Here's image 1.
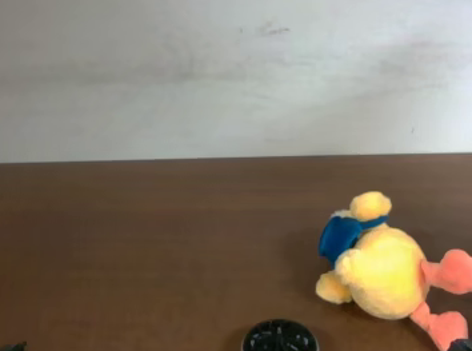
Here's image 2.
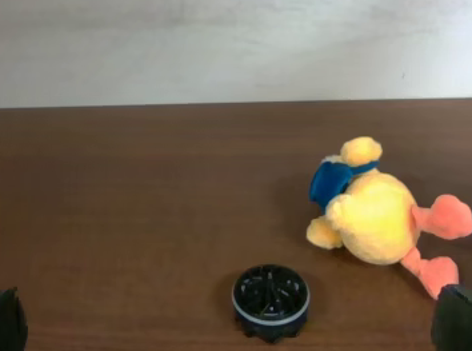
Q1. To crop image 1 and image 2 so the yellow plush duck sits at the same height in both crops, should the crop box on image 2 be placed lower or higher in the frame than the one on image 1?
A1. Higher.

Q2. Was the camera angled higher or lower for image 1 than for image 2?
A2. Higher.

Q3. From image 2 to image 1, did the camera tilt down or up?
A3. Up.

